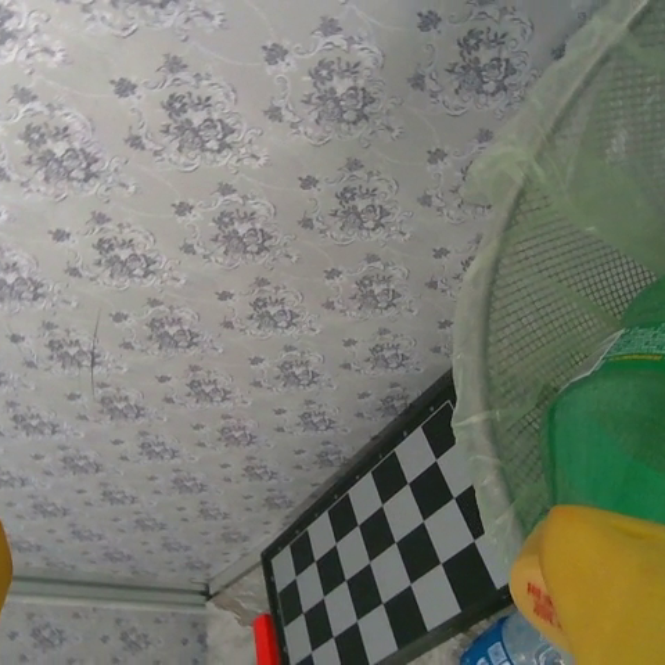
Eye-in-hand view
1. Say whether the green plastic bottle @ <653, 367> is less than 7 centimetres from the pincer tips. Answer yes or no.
No
